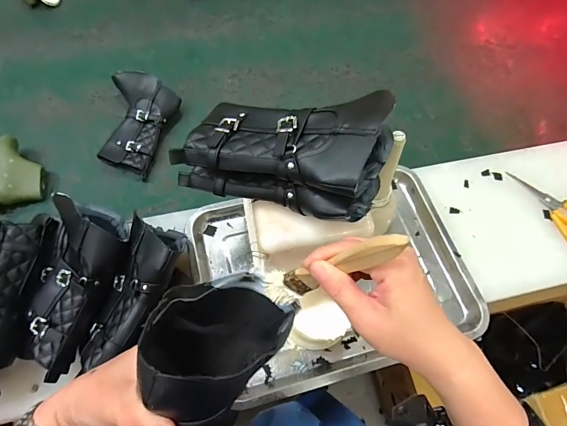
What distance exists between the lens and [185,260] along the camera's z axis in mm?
512

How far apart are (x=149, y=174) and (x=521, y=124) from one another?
761mm

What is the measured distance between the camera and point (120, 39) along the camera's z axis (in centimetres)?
81.7

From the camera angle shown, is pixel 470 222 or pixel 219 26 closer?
pixel 470 222

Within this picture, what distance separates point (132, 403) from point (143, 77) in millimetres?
640

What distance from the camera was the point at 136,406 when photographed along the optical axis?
0.231 m

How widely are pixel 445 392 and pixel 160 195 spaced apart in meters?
0.546

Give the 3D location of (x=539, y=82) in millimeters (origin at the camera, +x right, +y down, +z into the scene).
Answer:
(585, -299, 807)

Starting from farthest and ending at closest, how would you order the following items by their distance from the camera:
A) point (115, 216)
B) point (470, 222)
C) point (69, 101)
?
point (69, 101), point (470, 222), point (115, 216)

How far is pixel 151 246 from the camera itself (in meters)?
0.440

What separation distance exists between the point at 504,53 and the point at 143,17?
2.830 feet

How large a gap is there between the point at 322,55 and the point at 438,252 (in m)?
0.520

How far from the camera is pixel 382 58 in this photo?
2.639 ft

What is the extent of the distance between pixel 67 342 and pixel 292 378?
287mm

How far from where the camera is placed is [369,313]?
23.0cm

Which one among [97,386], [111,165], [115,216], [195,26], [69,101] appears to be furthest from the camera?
[195,26]

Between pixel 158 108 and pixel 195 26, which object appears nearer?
pixel 158 108

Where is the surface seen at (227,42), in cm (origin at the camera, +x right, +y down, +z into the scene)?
(-13.1, -40.1, 82.8)

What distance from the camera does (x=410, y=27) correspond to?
0.848 metres

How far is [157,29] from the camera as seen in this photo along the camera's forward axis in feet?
2.707

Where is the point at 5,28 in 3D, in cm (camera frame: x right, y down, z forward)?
(-66.3, -44.0, 84.0)

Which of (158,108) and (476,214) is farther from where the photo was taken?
(158,108)

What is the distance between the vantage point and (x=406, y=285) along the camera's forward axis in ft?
0.737
